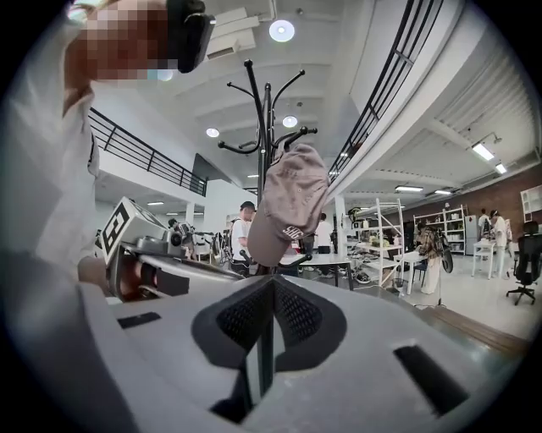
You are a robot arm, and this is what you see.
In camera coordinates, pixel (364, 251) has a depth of 2.97 metres.
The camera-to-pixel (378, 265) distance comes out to 2.11 metres.
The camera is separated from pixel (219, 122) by 4.91 metres.
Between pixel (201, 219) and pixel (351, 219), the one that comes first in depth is pixel (351, 219).
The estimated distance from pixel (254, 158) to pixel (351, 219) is 6.64 metres.
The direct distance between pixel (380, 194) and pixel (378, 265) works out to 3.42 metres.
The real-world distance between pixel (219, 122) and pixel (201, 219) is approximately 5.14 metres.
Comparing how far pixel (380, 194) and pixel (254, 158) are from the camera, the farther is pixel (254, 158).
